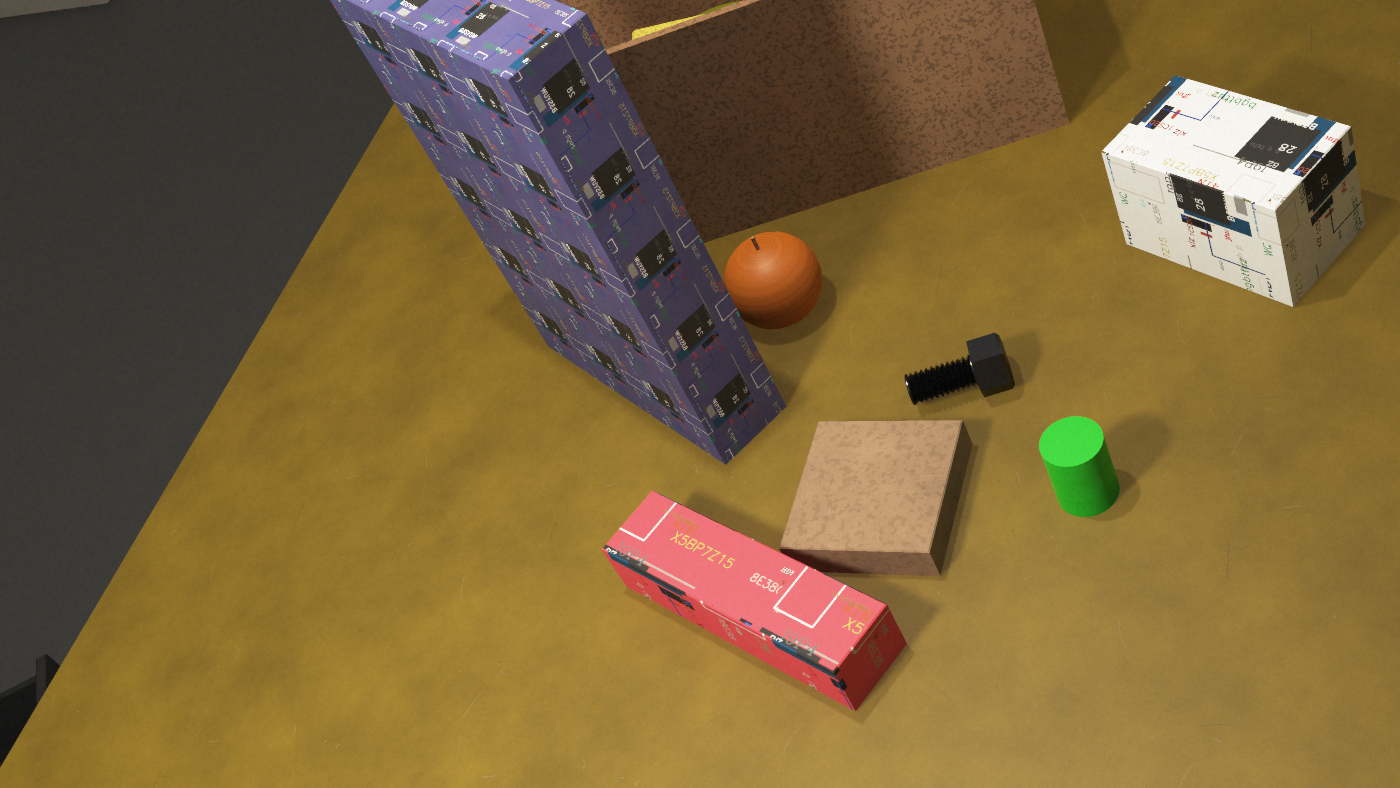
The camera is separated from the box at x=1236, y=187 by 96.1 cm.
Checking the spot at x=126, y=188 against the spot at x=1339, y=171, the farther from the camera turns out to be the spot at x=126, y=188.
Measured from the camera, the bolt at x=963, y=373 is 102.5 cm away.
